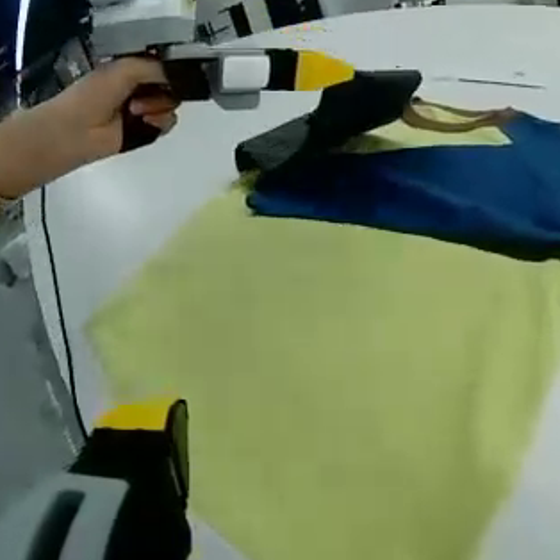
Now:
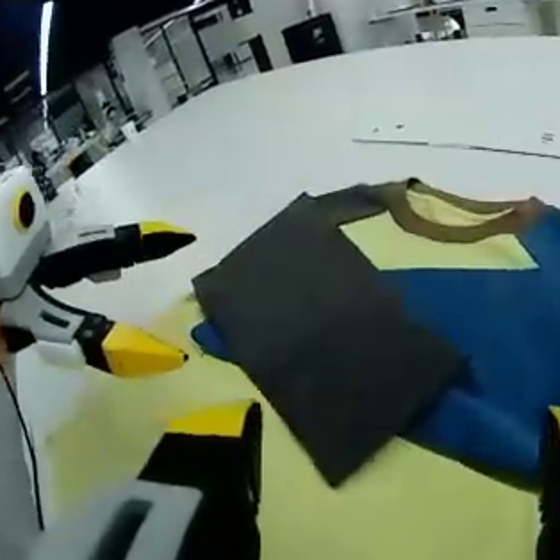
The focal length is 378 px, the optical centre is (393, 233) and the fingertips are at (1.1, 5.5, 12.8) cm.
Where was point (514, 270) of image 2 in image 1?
[496, 145]
